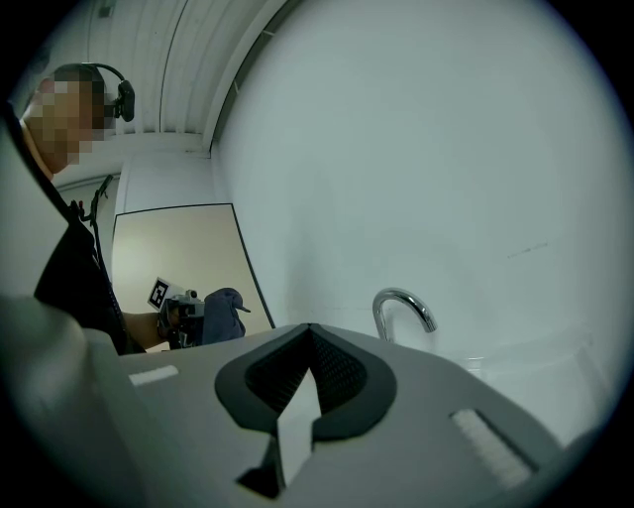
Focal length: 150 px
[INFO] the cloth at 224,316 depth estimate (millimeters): 243
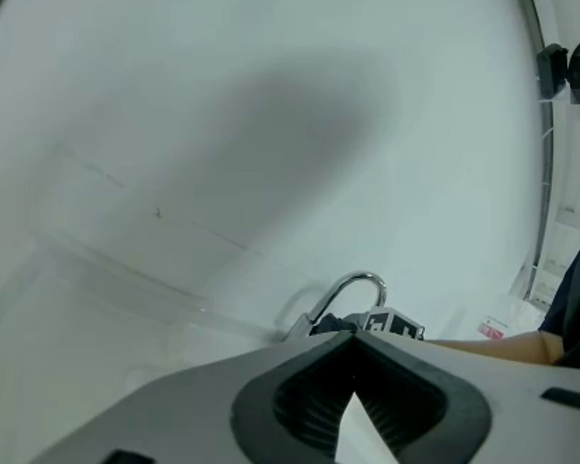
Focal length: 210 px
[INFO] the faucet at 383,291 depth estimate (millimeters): 437
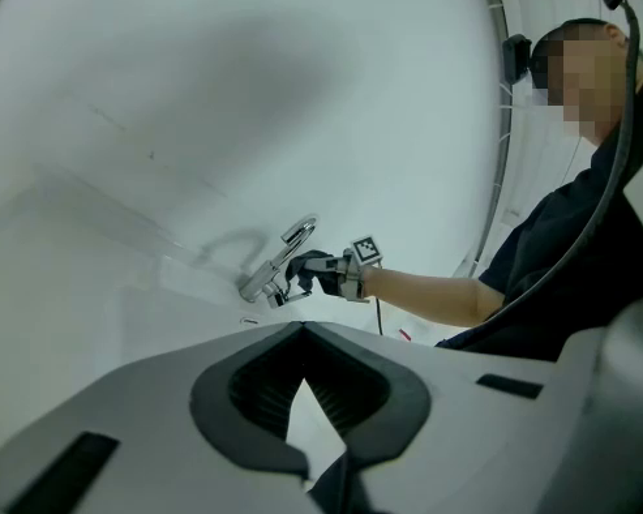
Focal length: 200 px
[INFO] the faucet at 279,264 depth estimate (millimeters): 462
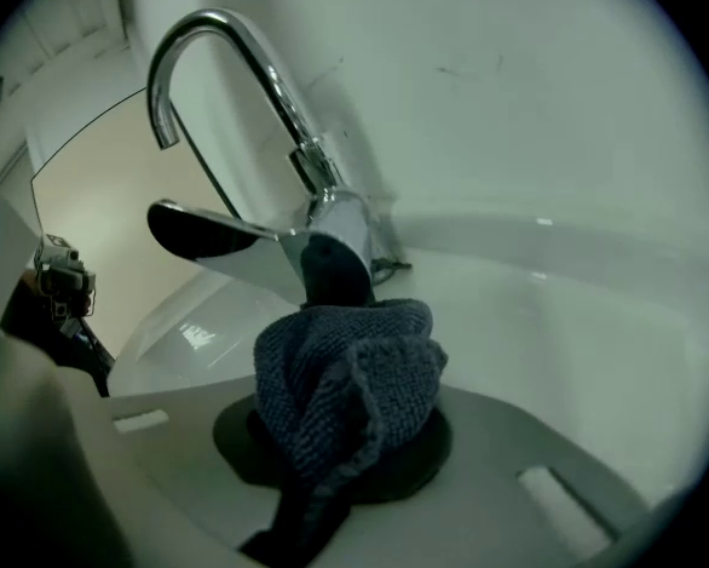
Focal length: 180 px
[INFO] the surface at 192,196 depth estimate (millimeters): 564
